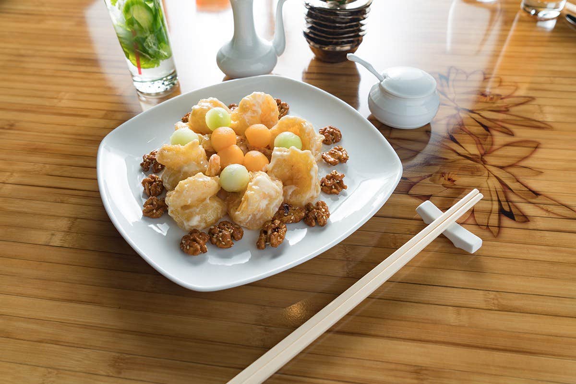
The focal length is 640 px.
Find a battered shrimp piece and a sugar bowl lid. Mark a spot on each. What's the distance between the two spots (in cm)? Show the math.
Battered shrimp piece: at (295, 174), depth ≈ 55.7 cm
Sugar bowl lid: at (408, 82), depth ≈ 63.9 cm
Offset in the image plane ≈ 14.8 cm
Depth offset = 63.9 − 55.7 = 8.2 cm
Straight-line distance = √(offset in the image plane² + depth offset²) = √(14.8² + 8.2²) = 16.9 cm
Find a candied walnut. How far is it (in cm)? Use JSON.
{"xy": [225, 234], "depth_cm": 52.9}
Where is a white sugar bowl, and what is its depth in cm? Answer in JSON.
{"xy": [403, 97], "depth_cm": 63.7}
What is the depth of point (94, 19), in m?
0.870
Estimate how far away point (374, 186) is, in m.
0.574
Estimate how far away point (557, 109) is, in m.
0.698
